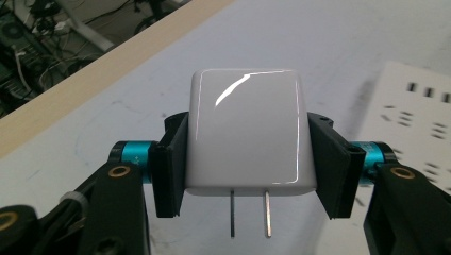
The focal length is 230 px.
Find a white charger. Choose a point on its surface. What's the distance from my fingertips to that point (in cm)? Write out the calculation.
Where the fingertips would meet: pixel (245, 142), depth ≈ 11.4 cm
White charger: pixel (249, 159), depth ≈ 8.7 cm
Forward = object depth - fingertip depth = 8.7 - 11.4 = -2.7 cm
Right of the fingertips ≈ -0.1 cm
Down from the fingertips ≈ 0.5 cm
Total distance = sqrt(forward^2 + right^2 + down^2) = sqrt((-2.7)^2 + (-0.1)^2 + 0.5^2) = 2.7 cm
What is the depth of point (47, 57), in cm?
127.8
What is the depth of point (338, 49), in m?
0.295
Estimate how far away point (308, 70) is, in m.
0.279
